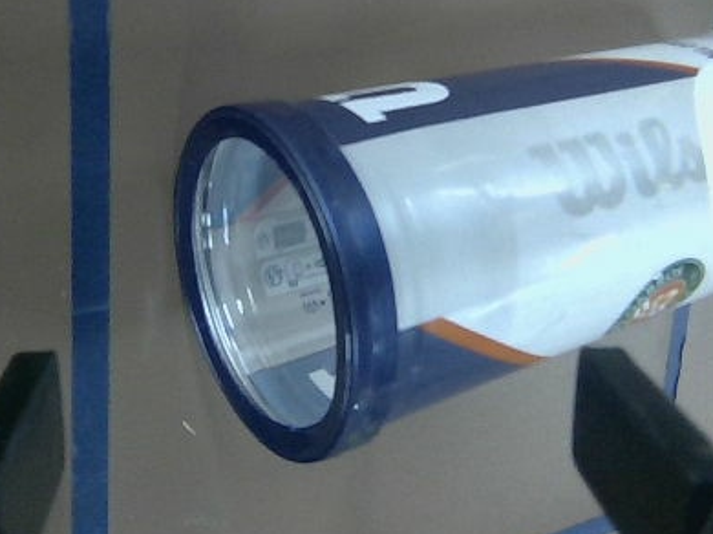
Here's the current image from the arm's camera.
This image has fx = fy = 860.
Prompt: tcp to the can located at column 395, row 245 along the approach axis, how far
I need it in inches.
Response: 0.2 in.

Prompt: The can - right of the hand or not?
A: Yes
B: No
Response: A

